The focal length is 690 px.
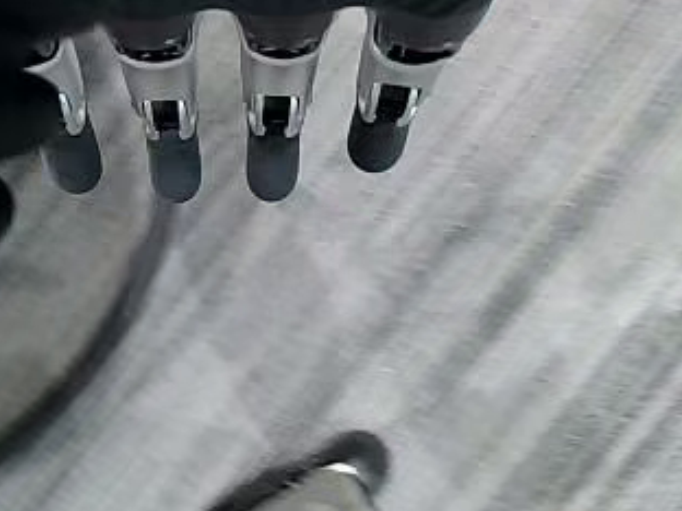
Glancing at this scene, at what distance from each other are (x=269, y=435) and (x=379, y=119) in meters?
0.408

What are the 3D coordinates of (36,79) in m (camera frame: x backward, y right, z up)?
(-0.061, -0.028, 0.016)

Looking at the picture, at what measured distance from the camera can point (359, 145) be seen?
0.976ft

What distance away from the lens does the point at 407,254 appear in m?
0.605

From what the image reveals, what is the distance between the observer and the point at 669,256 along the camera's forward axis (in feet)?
2.115

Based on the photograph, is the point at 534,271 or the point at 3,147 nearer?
the point at 3,147

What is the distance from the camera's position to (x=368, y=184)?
600mm

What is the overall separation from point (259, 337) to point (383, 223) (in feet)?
0.474

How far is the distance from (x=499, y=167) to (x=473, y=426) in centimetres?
22.3

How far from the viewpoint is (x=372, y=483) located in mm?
594

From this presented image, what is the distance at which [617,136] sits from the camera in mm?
640

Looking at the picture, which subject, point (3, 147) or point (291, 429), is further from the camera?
point (291, 429)

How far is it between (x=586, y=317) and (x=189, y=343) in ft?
1.117

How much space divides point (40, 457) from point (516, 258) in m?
0.435

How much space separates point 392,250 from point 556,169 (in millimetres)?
158

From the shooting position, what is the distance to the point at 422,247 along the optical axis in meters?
0.608

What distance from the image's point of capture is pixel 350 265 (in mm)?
596

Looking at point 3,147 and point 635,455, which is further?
point 635,455

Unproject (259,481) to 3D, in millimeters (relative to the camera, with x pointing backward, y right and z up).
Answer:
(-577, -69, -189)

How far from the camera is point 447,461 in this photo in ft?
1.995

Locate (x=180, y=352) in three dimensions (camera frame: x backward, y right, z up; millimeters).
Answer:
(-567, -135, -82)
